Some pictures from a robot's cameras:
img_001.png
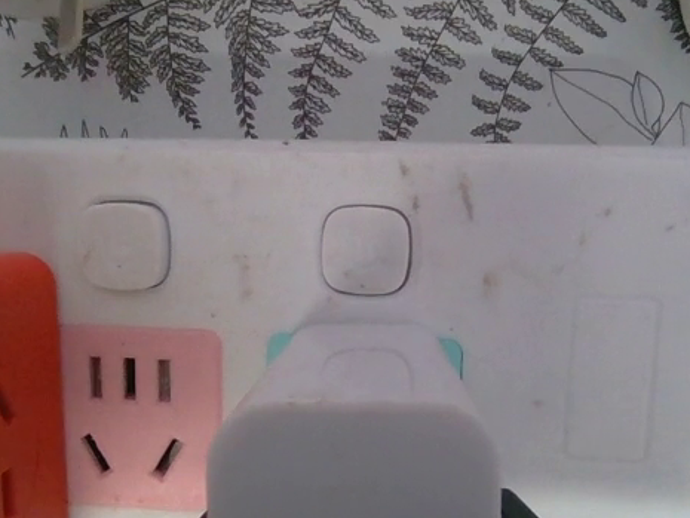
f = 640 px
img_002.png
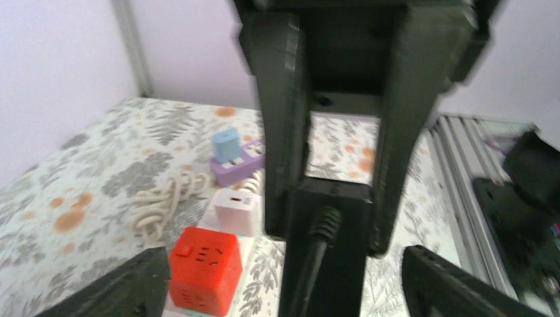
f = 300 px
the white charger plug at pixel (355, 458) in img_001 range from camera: 0.060 metres
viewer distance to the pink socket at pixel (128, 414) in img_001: 0.113 metres
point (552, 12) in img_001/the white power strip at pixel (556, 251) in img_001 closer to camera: the white power strip at pixel (556, 251) in img_001
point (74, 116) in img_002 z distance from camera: 0.592 metres
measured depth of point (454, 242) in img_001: 0.106 metres
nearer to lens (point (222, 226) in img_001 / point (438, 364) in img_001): point (438, 364) in img_001
